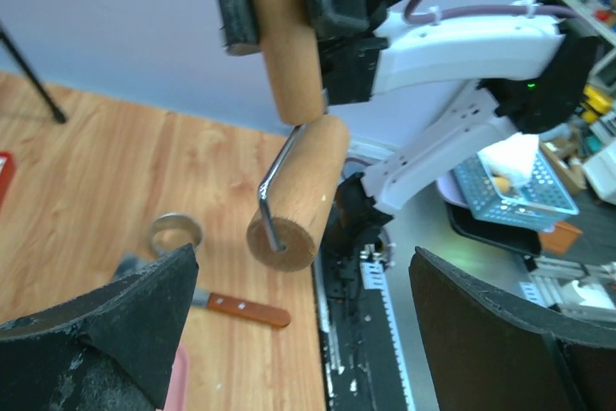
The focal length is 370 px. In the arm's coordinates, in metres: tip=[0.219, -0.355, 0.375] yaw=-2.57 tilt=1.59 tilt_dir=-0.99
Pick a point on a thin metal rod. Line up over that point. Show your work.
Thin metal rod: at (277, 246)
Where the gripper would land: (302, 252)
Offset right in the image ≈ -0.011 m
Offset up in the image ≈ -0.002 m
Image right, in the arm's axes = (cos(yaw), sin(yaw)) = (cos(-2.57), sin(-2.57)) = (-0.841, -0.541)
Image up, in the arm's axes = (-sin(yaw), cos(yaw)) = (0.541, -0.841)
Move = offset right · image right + offset up · image up = -0.011 · (-0.841, -0.541) + (-0.002) · (0.541, -0.841) = (0.008, 0.008) m
Target = tip + move = (0.219, -0.355) + (0.008, 0.008) = (0.227, -0.347) m
Length of the move = √(0.008² + 0.008²) = 0.011 m
Lined up before moving (within 0.02 m)? 0.011 < 0.02, so yes
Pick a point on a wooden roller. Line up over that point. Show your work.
Wooden roller: at (303, 187)
Where the gripper would land: (302, 252)
Offset right in the image ≈ -0.005 m
Offset up in the image ≈ 0.020 m
Image right, in the arm's axes = (cos(yaw), sin(yaw)) = (cos(-2.57), sin(-2.57)) = (-0.841, -0.541)
Image up, in the arm's axes = (-sin(yaw), cos(yaw)) = (0.541, -0.841)
Move = offset right · image right + offset up · image up = -0.005 · (-0.841, -0.541) + 0.020 · (0.541, -0.841) = (0.015, -0.014) m
Target = tip + move = (0.219, -0.355) + (0.015, -0.014) = (0.234, -0.369) m
Length of the move = √(0.015² + (-0.014)²) = 0.021 m
Lined up before moving (within 0.02 m)? 0.021 ≥ 0.02, so no
